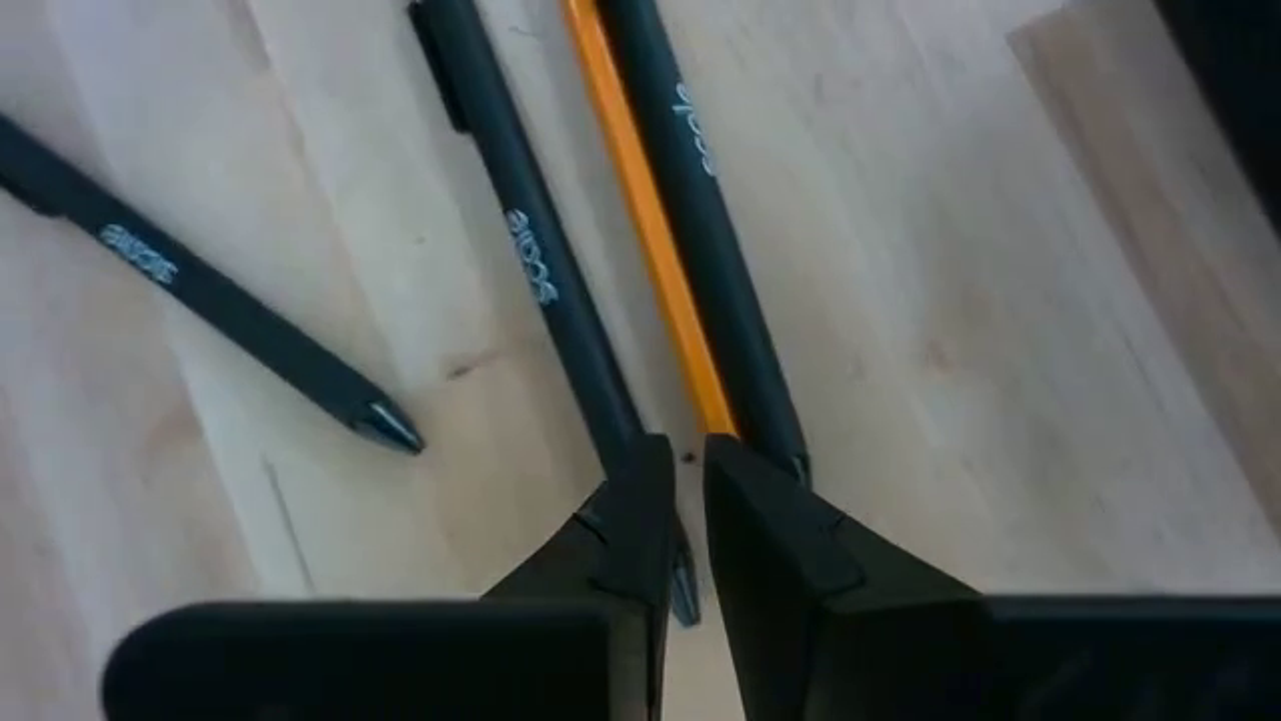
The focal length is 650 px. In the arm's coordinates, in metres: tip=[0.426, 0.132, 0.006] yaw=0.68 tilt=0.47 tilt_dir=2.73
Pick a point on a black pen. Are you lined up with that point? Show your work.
Black pen: pixel (43, 181)
Going straight down, the gripper lands at: (709, 461)
Offset right in the image ≈ -0.143 m
Offset up in the image ≈ 0.059 m
Image right, in the arm's axes = (cos(yaw), sin(yaw)) = (cos(0.68), sin(0.68)) = (0.778, 0.629)
Image up, in the arm's axes = (-sin(yaw), cos(yaw)) = (-0.629, 0.778)
Move = offset right × image right + offset up × image up = -0.143 × (0.778, 0.629) + 0.059 × (-0.629, 0.778) = (-0.148, -0.044) m
New position = tip + move = (0.426, 0.132) + (-0.148, -0.044) = (0.278, 0.088) m
Distance to move = √((-0.148)² + (-0.044)²) = 0.154 m
Lined up (within 0.02 m)? 0.154 ≥ 0.02, so no
